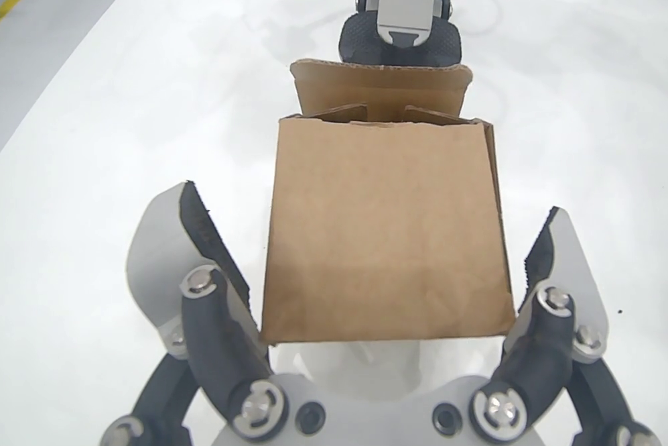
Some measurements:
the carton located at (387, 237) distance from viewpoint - 110 mm.
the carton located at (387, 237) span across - 82 mm.
